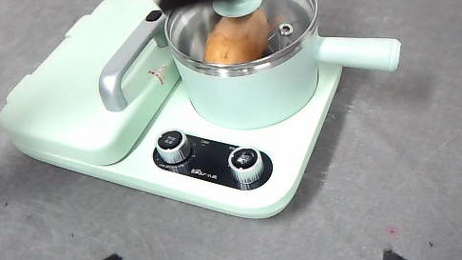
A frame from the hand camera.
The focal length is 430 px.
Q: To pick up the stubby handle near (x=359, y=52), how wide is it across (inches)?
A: 1.1 in
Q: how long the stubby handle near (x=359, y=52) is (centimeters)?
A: 8.0 cm
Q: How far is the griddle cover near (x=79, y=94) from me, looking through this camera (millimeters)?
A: 486 mm
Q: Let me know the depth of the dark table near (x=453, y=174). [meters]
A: 0.457 m
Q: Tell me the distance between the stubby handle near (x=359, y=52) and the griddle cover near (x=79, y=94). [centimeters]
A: 30.9 cm
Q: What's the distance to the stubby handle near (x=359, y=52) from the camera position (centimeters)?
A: 42.4 cm
